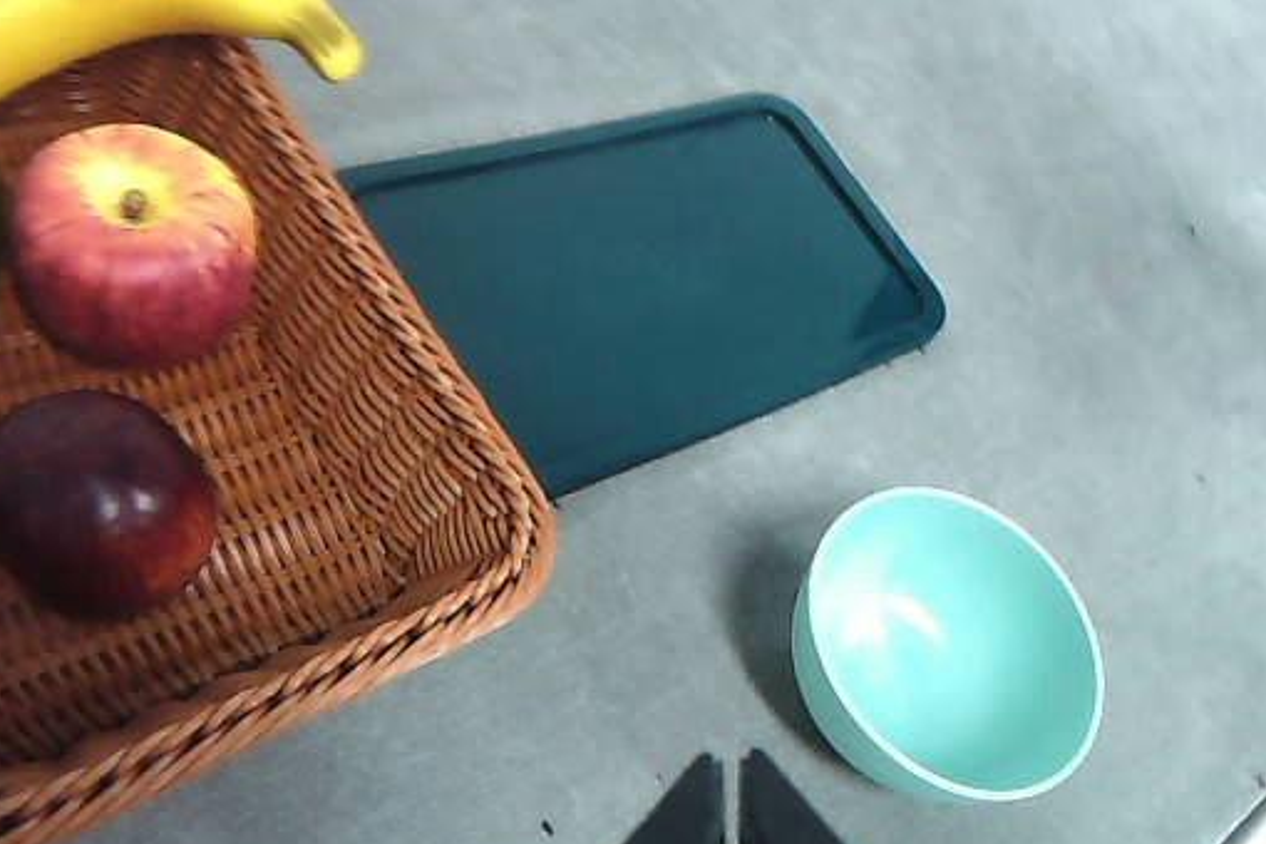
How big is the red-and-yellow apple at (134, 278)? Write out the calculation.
Physical size ≈ 7.3 cm
Endpoints: (134, 125), (134, 366)
Size in pixels = 366 - 125 = 241 px
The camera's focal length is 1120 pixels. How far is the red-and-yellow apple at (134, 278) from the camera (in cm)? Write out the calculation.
Distance from the camera = focal length × physical size / size in pixels = 1120 × 7.3 / 241 = 33.9 cm
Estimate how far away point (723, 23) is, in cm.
62.3
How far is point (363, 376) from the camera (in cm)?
37.6
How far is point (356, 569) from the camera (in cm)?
37.9
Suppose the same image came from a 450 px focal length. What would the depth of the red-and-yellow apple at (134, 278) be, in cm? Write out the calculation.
Distance from the camera = focal length × physical size / size in pixels = 450 × 7.3 / 241 = 13.6 cm
